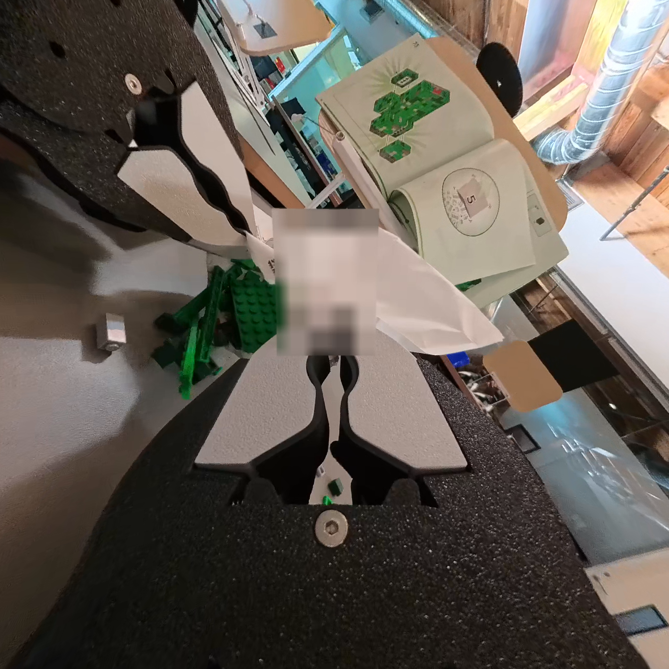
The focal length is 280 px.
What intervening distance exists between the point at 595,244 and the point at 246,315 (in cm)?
434.2

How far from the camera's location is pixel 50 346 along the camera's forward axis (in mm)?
118

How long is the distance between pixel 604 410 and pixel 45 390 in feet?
14.012

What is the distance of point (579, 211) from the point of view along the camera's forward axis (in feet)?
10.702

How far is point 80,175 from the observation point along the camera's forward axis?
105 millimetres

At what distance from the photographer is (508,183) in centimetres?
35.8

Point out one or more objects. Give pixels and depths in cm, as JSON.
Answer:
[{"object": "bag", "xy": [427, 300], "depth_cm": 16.4}, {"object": "wide green plate", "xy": [253, 307], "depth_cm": 18.3}, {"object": "small grey brick", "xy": [111, 331], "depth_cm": 13.4}, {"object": "open instruction booklet", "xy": [452, 145], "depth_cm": 37.6}]

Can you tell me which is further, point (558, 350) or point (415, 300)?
point (558, 350)

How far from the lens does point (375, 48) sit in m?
4.755

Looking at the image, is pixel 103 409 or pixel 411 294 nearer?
pixel 103 409

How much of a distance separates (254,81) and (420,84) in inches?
25.16

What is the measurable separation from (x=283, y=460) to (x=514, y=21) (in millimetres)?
5220

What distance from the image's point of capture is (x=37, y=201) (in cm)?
14.7

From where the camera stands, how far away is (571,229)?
3.284 metres

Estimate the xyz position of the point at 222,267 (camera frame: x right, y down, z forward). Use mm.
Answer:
(-79, -48, 198)

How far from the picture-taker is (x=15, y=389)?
0.102 metres

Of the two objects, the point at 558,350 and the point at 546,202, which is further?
the point at 558,350

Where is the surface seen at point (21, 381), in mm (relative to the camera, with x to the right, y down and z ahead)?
(-116, 18, 104)
